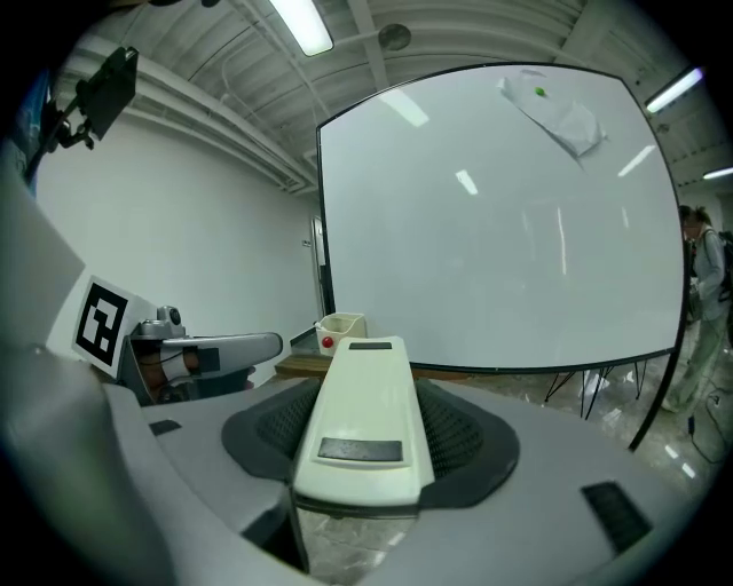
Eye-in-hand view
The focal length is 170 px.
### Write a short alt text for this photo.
A fisheye view from a robot in a white-walled room, facing a big whiteboard with a person standing off to the right.

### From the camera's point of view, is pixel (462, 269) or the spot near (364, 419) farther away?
pixel (462, 269)

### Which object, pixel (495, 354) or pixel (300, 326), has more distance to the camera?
pixel (300, 326)

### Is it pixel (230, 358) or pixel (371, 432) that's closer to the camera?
pixel (371, 432)

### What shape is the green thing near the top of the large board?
Small and round

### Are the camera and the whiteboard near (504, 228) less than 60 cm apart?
Yes

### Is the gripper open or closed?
It's hard to say, because the gripper's fingers can't be clearly made out in this view.

